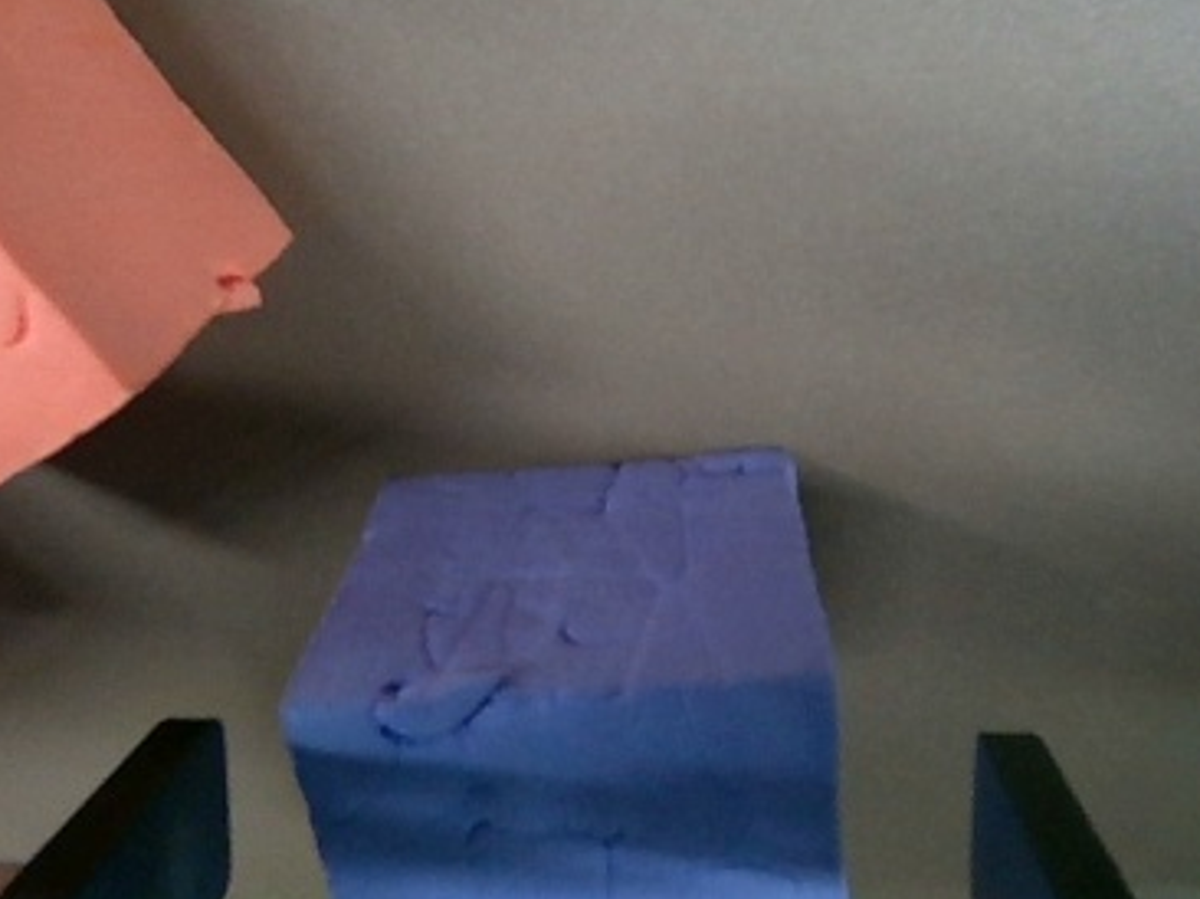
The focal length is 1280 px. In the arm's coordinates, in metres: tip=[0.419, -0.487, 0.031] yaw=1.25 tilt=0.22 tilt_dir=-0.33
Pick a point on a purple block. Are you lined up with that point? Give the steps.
Purple block: at (581, 792)
Where the gripper would land: (602, 796)
Offset right in the picture ≈ 0.000 m
Offset up in the picture ≈ 0.017 m
Picture right, in the arm's axes = (cos(yaw), sin(yaw)) = (cos(1.25), sin(1.25)) = (0.315, 0.949)
Picture up, in the arm's axes = (-sin(yaw), cos(yaw)) = (-0.949, 0.315)
Move = offset right * picture right + offset up * picture up = 0.000 * (0.315, 0.949) + 0.017 * (-0.949, 0.315) = (-0.016, 0.005) m
Goal = tip + move = (0.419, -0.487) + (-0.016, 0.005) = (0.403, -0.482) m
Length of the move = sqrt((-0.016)^2 + 0.005^2) = 0.017 m
Lined up (within 0.02 m)? 0.017 < 0.02, so yes
